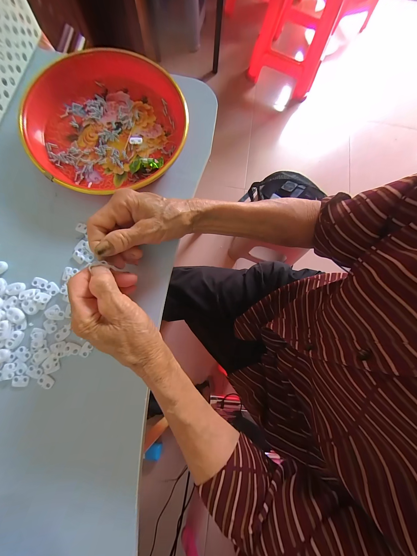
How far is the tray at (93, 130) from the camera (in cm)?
27.3
